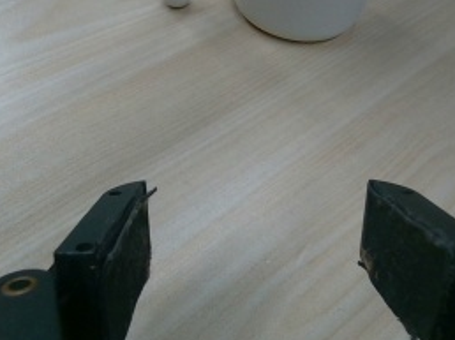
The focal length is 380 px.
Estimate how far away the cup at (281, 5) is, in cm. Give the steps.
Real span ≈ 6.5 cm
Endpoints: (235, 5), (364, 5)
Span in the image = 364 - 235 = 129 px
Distance from the camera = focal length × real span / span in the image = 380 × 6.5 / 129 = 19.1 cm
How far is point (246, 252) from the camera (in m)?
0.14
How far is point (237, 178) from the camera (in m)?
0.15
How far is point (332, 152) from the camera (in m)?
0.16
